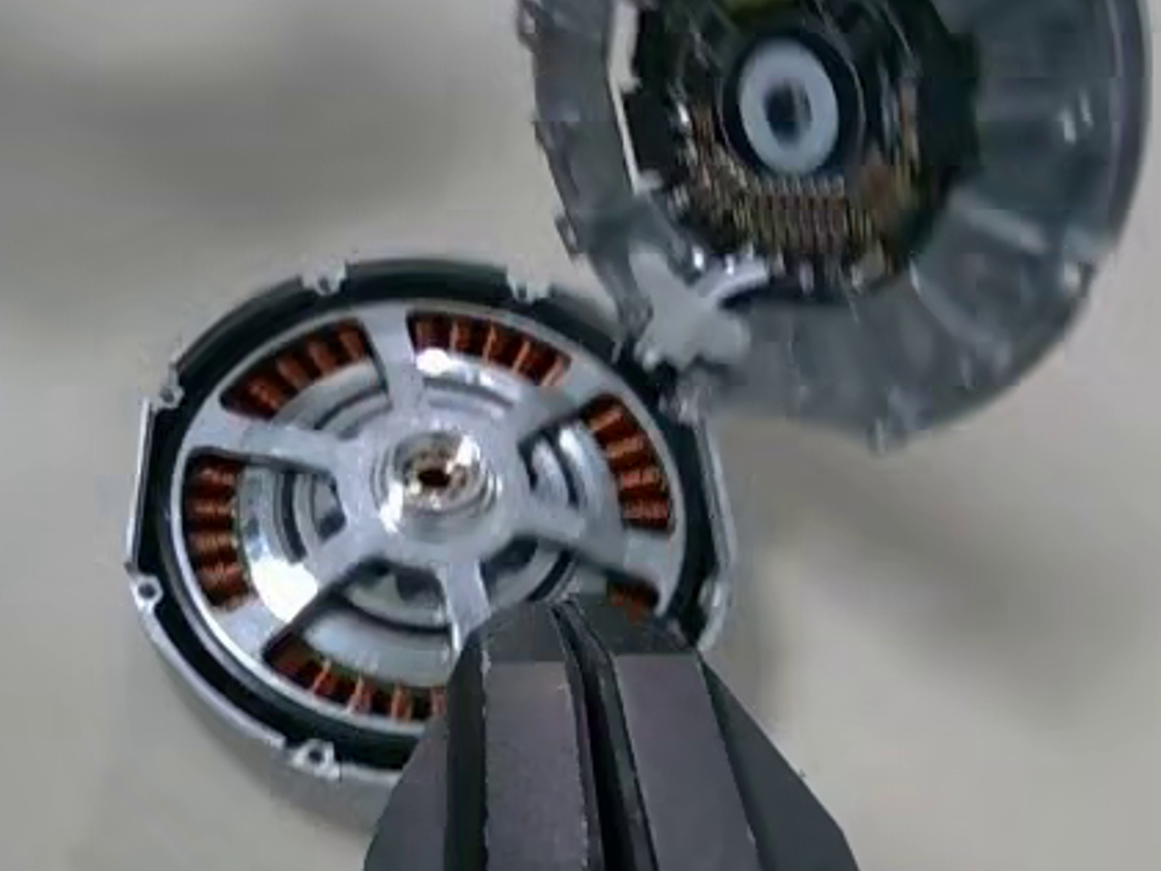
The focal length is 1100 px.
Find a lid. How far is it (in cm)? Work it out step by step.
Location: (842, 106)
Opposite edges: (544, 151), (1140, 151)
Size in pixels = 1140 - 544 = 596 px
Physical size ≈ 7.7 cm
Depth = focal length * physical size / size in pixels = 1100 * 7.7 / 596 = 14.2 cm
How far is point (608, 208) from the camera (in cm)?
16.2
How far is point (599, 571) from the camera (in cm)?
16.7
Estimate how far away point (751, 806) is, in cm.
7.0
